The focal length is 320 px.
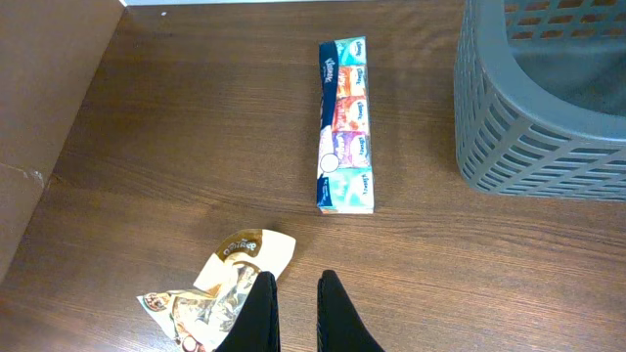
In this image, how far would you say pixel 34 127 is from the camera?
557 mm

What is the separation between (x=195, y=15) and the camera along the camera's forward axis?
2.163ft

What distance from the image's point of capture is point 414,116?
492mm

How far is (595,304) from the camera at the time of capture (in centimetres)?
37.1

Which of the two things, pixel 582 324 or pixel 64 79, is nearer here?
pixel 582 324

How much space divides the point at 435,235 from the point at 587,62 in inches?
12.66

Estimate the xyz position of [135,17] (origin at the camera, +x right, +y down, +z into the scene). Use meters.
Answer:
(-0.393, -0.353, 0.694)

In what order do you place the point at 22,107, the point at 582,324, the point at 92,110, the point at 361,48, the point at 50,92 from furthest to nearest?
1. the point at 92,110
2. the point at 50,92
3. the point at 22,107
4. the point at 361,48
5. the point at 582,324

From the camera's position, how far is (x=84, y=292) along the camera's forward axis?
1.635ft

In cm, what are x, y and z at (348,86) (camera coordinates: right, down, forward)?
(5.1, -13.1, 46.2)

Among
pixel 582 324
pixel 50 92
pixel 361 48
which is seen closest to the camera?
pixel 582 324

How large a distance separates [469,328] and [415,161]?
8.94 inches

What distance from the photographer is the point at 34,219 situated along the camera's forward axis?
56.3cm

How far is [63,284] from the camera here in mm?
511

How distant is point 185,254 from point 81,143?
12.92 inches

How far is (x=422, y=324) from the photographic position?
39.8cm

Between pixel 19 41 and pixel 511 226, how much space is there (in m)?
0.81

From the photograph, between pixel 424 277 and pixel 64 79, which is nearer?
pixel 424 277

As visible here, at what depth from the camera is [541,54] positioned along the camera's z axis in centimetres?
45.1

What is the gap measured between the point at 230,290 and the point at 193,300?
49mm

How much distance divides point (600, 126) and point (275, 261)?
363mm

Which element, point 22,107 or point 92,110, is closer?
point 22,107

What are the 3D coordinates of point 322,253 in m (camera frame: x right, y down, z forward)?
(0.012, 0.109, 0.450)
